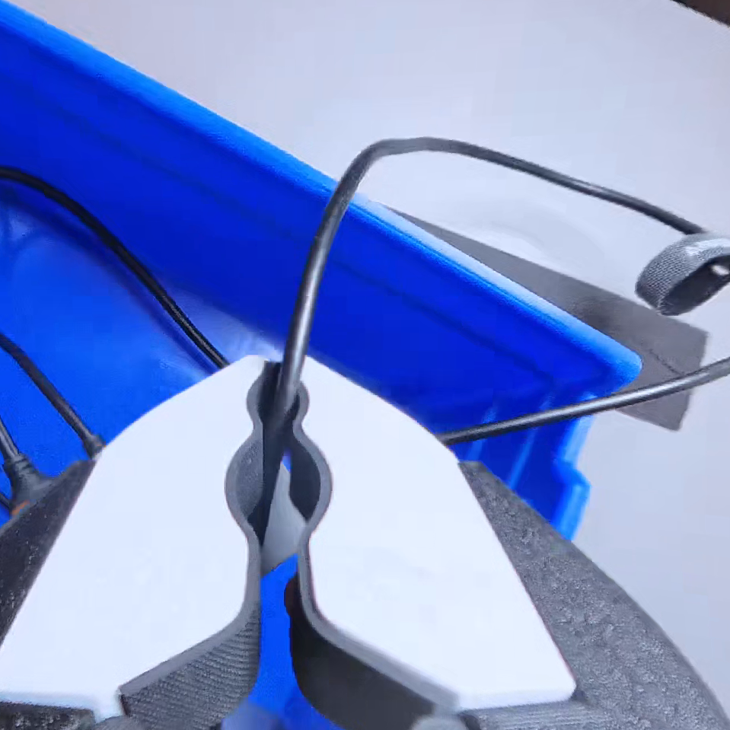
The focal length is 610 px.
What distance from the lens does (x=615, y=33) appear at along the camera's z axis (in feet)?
0.998

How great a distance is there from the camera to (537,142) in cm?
28.6

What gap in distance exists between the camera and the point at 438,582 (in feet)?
0.250

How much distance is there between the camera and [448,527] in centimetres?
8.5

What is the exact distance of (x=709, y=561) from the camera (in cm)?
27.9

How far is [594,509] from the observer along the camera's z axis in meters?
0.268

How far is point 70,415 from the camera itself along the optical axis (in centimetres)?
17.6

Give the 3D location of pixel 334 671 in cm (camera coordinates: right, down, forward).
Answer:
(-0.4, 3.6, 6.9)

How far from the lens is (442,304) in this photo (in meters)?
0.170

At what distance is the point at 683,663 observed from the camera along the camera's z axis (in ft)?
0.231
